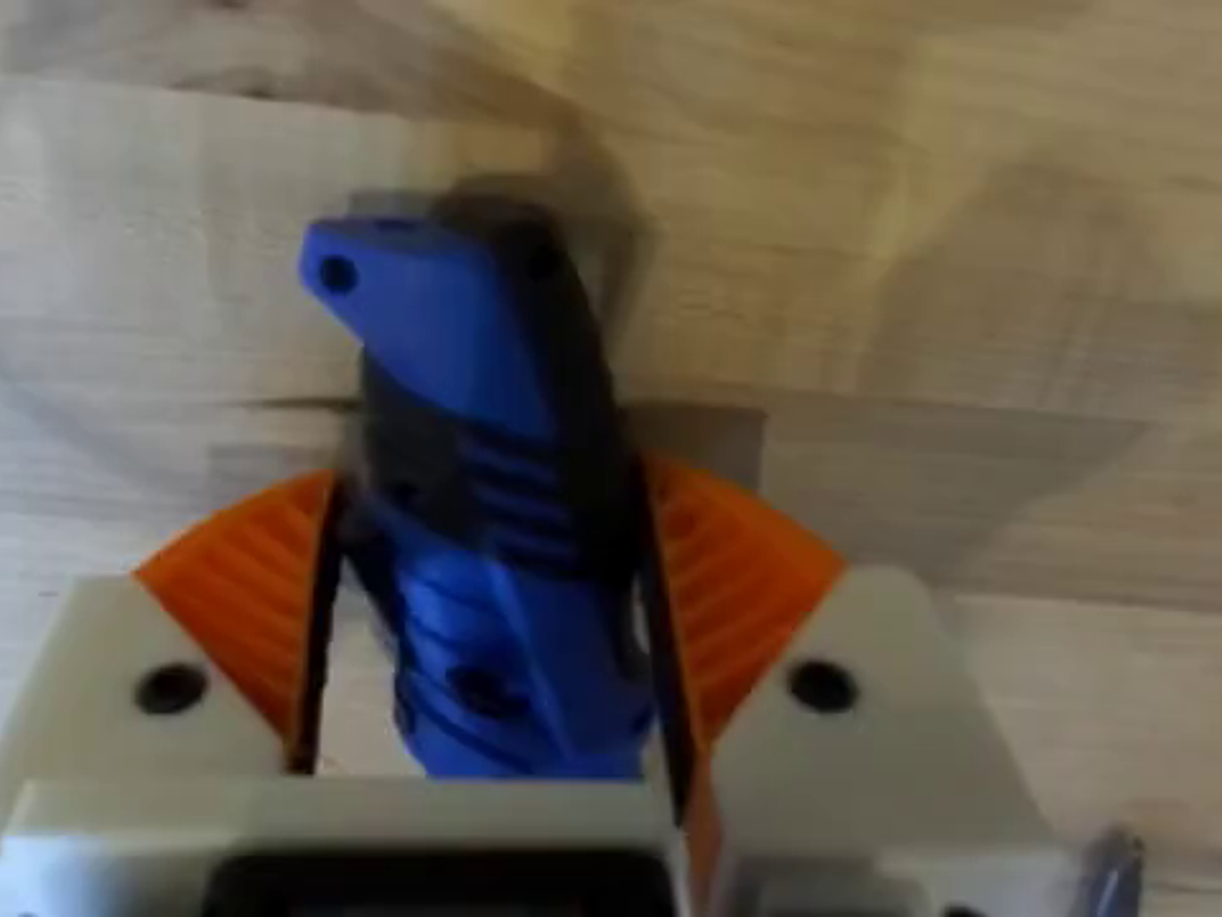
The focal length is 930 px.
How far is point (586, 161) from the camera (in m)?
0.18
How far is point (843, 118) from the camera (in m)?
0.17
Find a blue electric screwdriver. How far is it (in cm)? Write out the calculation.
Pixel: (497, 505)
Opposite edges: (350, 518), (637, 473)
Apparent size = sqrt((637 - 350)^2 + (518 - 473)^2) = 291 px
Physical size: about 5.7 cm
Distance from the camera = focal length * physical size / apparent size = 930 * 5.7 / 291 = 18.2 cm
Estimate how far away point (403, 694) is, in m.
0.19
